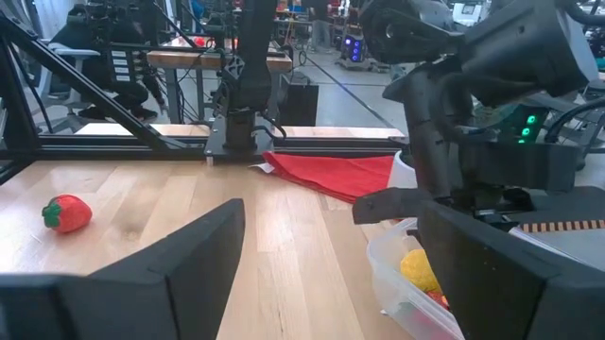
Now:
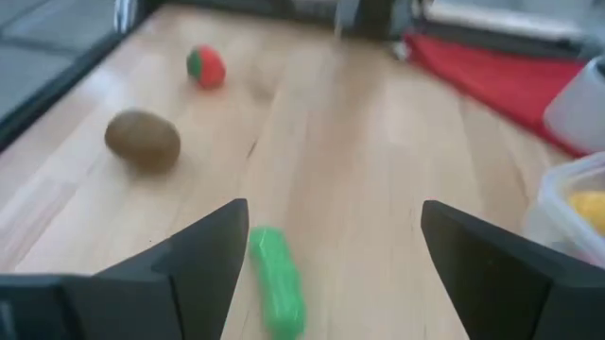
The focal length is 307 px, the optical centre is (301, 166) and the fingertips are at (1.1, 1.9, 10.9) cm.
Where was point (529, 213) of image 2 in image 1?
[375, 283]
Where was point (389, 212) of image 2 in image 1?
[258, 318]
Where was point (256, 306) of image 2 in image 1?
out of view
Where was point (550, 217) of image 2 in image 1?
[389, 283]
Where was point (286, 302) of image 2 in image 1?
out of view
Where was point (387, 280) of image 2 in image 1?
out of view
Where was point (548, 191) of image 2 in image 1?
[374, 259]
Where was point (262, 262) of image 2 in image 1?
out of view
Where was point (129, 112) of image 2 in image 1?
out of view
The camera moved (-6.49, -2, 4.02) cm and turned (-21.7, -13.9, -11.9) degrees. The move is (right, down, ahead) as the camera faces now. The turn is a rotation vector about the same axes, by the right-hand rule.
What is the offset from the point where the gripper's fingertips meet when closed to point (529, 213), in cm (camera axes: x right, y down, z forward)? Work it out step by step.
Match in image 1: (375, 283)
Lens distortion: small
Without the rotation = (375, 283) rotated by (21.7, 13.9, 11.9) degrees = (436, 186)
Parallax in x = 436 - 529 = -93 px
Pixels from centre = 436 - 301 = 135 px
Depth = (focal length * move right - pixels from centre * move ahead) / parallax = (307 * (-6.49) - 135 * 4.02) / (-93) = (-1992.43 - 542.7) / (-93) = -2535.13 / (-93) = 27.3 cm
Right of the camera ≈ 20.6 cm
Down from the camera ≈ 4.3 cm
From the fingertips = (right, down, depth) - fingertips = (20.6, 4.3, 27.3) - (1.1, 1.9, 10.9) = (19.5, 2.4, 16.4) cm
If I closed now, would that point be between the fingertips? no
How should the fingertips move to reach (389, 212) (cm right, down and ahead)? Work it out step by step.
Match in image 1: (258, 318)
Lens distortion: small
Without the rotation = (258, 318) rotated by (21.7, 13.9, 11.9) degrees = (318, 187)
Parallax in x = 318 - 389 = -71 px
Pixels from centre = 318 - 301 = 17 px
Depth = (focal length * move right - pixels from centre * move ahead) / parallax = (307 * (-6.49) - 17 * 4.02) / (-71) = (-1992.43 - 68.34) / (-71) = -2060.77 / (-71) = 29.0 cm
Right of the camera = (x - centre x) * depth / focal length = (389 - 301) * 29.0 / 307 = 8.3 cm
Down from the camera = (y - centre y) * depth / focal length = (212 - 166) * 29.0 / 307 = 4.3 cm
From the fingertips = (right, down, depth) - fingertips = (8.3, 4.3, 29.0) - (1.1, 1.9, 10.9) = (7.2, 2.4, 18.1) cm
If I closed now, would that point be between the fingertips? no
